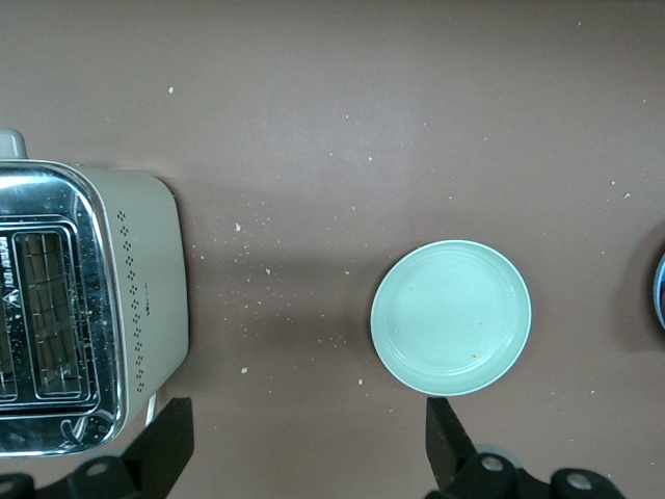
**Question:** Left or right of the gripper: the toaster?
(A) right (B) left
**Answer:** (B)

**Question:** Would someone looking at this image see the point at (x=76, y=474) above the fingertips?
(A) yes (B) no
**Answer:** (B)

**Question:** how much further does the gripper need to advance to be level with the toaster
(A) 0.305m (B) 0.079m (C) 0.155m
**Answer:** (C)

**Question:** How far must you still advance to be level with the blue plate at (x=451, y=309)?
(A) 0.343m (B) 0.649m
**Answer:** (A)

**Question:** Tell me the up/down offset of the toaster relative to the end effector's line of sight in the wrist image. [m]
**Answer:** 0.020m up.

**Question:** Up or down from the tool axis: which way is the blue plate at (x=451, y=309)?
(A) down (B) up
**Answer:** (A)

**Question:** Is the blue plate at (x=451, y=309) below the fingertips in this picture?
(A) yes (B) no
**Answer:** (B)

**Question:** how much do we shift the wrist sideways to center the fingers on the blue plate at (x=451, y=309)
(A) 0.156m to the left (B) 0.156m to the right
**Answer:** (B)

